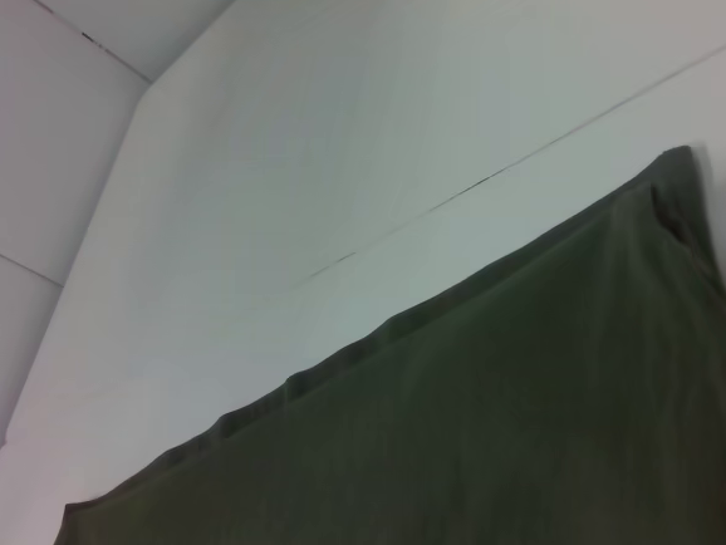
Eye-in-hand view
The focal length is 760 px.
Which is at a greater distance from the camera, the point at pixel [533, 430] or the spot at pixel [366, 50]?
spot at pixel [366, 50]

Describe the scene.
A dark green cloth lies across the lower right of the view, with a slightly wrinkled edge. Around it is a smooth white surface with thin seam-like lines, and a greyer area shows at the upper left.

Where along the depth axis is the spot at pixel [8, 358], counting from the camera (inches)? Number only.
37.7

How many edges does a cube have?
A cube has 12 edges.

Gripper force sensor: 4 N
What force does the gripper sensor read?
The gripper force sensor reads 4 N.

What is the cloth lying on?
A plain white surface

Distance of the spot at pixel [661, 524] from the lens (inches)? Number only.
9.6

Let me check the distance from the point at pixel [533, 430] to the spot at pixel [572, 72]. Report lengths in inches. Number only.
8.2

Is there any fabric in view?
Yes, there is a piece of fabric in view.

